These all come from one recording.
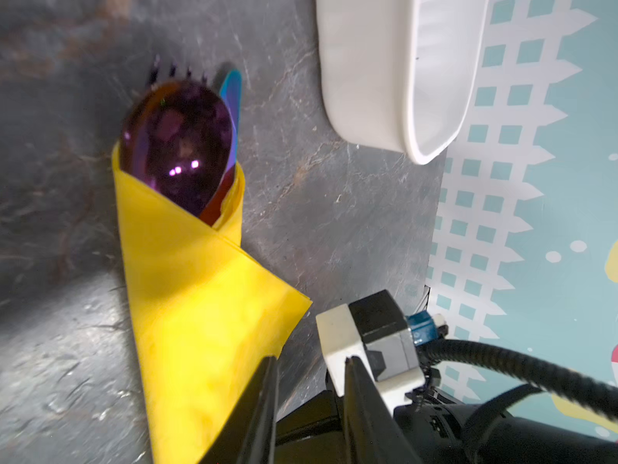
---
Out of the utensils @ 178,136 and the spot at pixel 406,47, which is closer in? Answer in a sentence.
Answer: Out of the utensils @ 178,136 and the spot at pixel 406,47, closest to the camera is the utensils @ 178,136.
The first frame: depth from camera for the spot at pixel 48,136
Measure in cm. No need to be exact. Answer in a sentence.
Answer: Measured from the camera, the spot at pixel 48,136 is 8 cm away.
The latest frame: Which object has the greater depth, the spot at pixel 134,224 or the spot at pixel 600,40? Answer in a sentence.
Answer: Between the spot at pixel 134,224 and the spot at pixel 600,40, the object deeper in the scene is the spot at pixel 600,40.
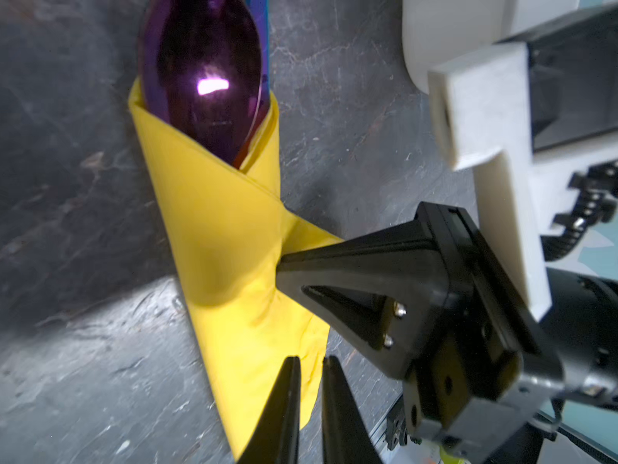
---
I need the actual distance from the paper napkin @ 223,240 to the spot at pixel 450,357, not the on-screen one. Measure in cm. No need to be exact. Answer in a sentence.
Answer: The paper napkin @ 223,240 and the spot at pixel 450,357 are 10 cm apart.
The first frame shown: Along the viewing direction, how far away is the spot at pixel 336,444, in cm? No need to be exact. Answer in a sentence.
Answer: Relative to the camera, the spot at pixel 336,444 sits at a depth of 15 cm.
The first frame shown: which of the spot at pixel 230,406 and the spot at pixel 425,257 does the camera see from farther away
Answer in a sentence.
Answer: When the spot at pixel 230,406 and the spot at pixel 425,257 are compared by camera distance, the farther is the spot at pixel 425,257.
